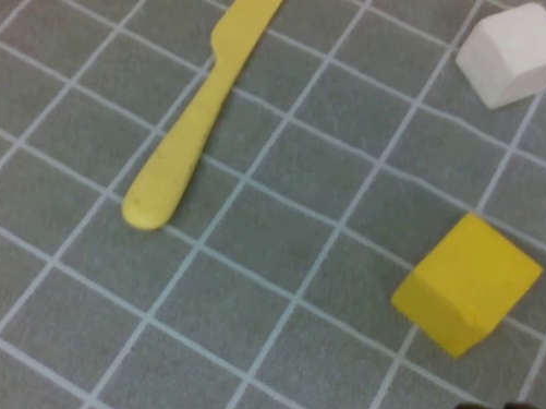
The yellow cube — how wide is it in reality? Just about 4.7cm.
